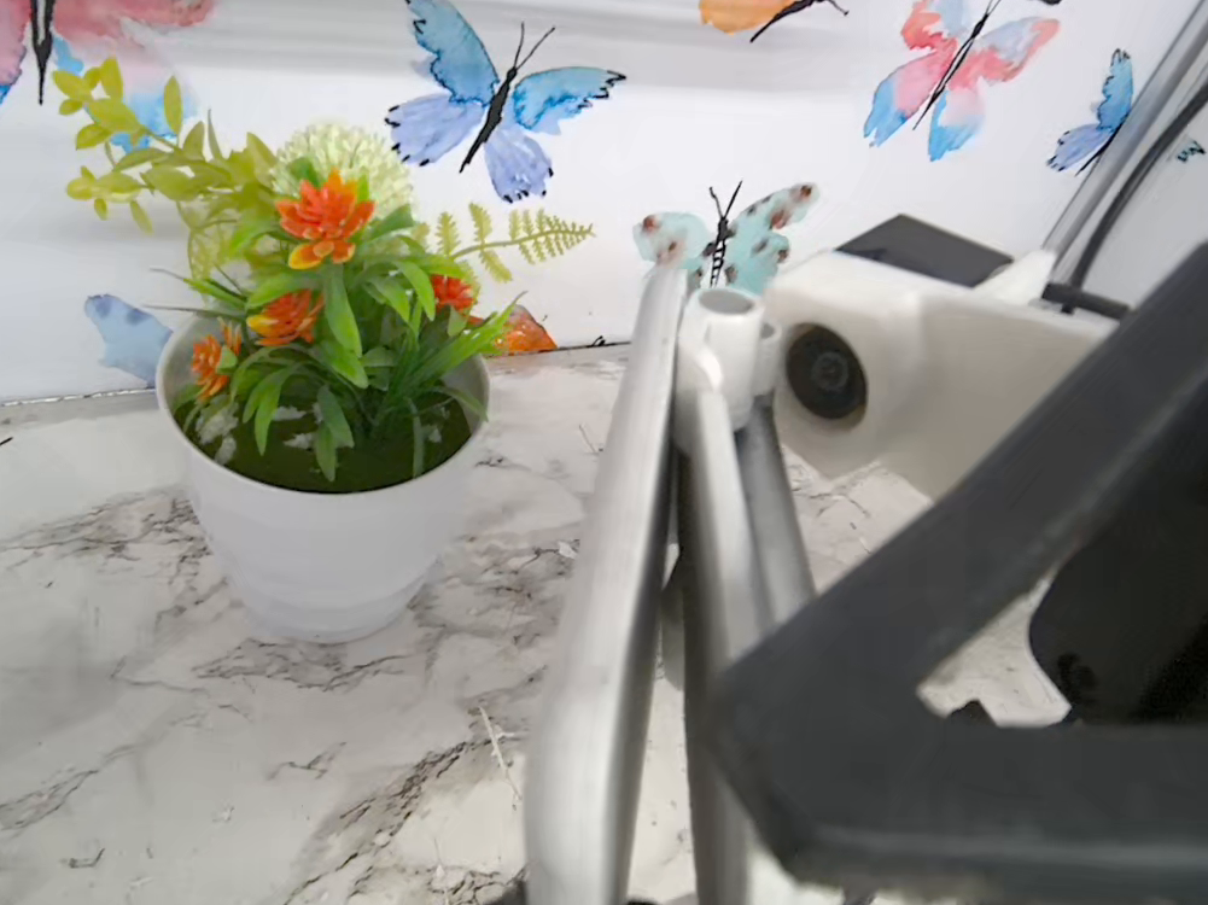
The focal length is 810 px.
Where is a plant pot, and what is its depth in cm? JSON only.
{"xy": [327, 560], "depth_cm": 31.0}
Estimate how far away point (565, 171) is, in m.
0.501
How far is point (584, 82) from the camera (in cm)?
46.8
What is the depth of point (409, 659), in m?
0.380
